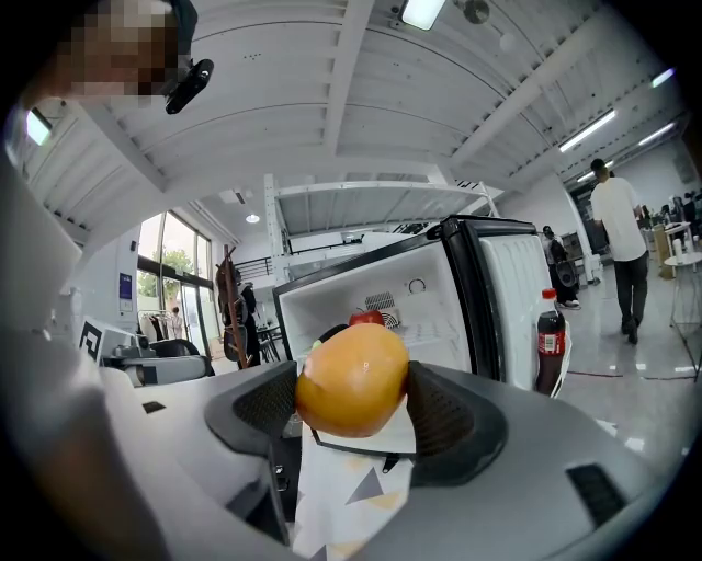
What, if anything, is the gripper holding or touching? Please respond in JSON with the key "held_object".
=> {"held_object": "rounded orange-yellow fruit-like object"}
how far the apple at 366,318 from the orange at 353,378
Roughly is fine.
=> Around 26 cm.
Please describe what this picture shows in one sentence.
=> A wide-angle view from a gripper shows a rounded orange-yellow object between its jaws in front of an open white compartment with a dark frame, inside a bright, white-ceilinged room with people in the background.
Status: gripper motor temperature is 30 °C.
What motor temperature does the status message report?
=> The reported gripper motor temperature is 30 °C.
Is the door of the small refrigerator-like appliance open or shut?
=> The door is open.
